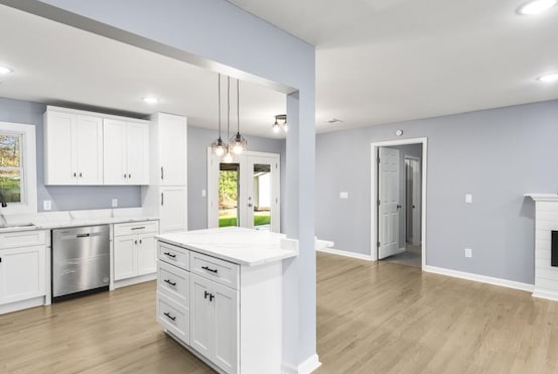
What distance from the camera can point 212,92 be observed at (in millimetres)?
3594

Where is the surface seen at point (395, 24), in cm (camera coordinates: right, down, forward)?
(77, -107, 214)

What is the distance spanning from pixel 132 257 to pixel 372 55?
3847 millimetres

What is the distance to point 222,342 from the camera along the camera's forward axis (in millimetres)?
2228

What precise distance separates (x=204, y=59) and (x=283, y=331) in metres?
1.93

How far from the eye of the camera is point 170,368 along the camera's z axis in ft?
7.93

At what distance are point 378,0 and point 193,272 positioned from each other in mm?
2230

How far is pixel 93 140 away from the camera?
13.9 feet

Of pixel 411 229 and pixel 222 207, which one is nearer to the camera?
pixel 222 207

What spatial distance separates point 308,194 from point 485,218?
348cm

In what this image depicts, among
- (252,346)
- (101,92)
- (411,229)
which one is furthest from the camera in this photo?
(411,229)

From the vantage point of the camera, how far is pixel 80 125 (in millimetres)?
4123

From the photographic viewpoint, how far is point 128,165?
15.0 feet

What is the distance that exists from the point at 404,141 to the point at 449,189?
1.05 meters

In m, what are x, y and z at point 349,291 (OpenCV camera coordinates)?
(0.90, 1.36, 4.15)

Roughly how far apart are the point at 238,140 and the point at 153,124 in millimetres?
2258

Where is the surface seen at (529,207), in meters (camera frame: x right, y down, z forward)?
(3.25, 0.26, 4.21)

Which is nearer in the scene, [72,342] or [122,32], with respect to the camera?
[122,32]

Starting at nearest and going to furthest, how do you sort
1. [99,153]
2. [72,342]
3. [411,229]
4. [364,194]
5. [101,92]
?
[72,342], [101,92], [99,153], [364,194], [411,229]

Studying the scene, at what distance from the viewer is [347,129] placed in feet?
20.0

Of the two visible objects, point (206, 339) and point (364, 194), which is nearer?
point (206, 339)

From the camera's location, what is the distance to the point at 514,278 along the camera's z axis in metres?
4.34

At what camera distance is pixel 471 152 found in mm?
4674
